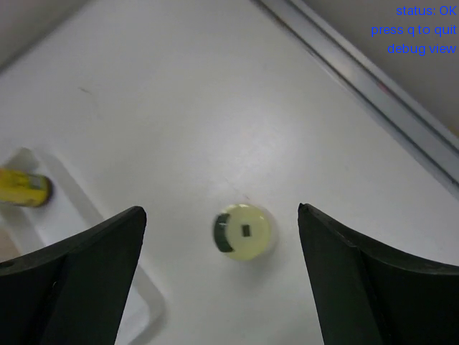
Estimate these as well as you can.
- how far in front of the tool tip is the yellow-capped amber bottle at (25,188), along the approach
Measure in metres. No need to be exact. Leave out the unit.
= 0.12
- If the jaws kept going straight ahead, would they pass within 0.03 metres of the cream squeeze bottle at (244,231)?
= no
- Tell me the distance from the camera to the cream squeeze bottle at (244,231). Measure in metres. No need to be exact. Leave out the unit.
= 0.23
